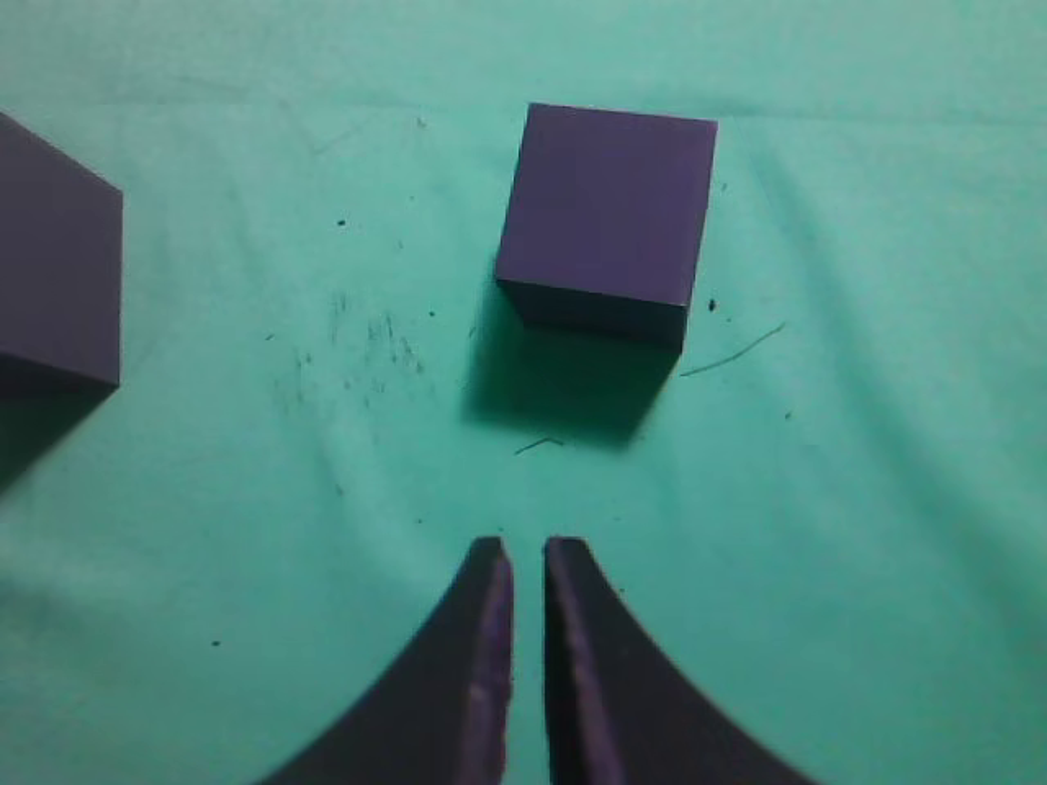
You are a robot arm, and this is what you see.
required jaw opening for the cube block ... 0.06 m
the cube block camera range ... 0.23 m
